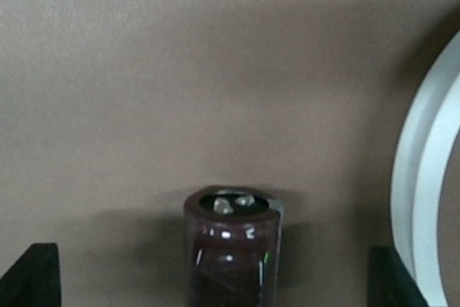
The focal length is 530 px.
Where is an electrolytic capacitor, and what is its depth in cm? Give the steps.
Pixel: (230, 287)
Edges: (186, 289), (273, 292)
Size in pixels = √((273 − 186)² + (292 − 289)²) = 87 px
True size ≈ 2.6 cm
Distance = focal length × true size ÷ size in pixels = 530 × 2.6 ÷ 87 = 15.8 cm
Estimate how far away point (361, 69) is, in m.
0.168
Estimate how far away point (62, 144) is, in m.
0.173
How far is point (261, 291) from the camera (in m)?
0.153
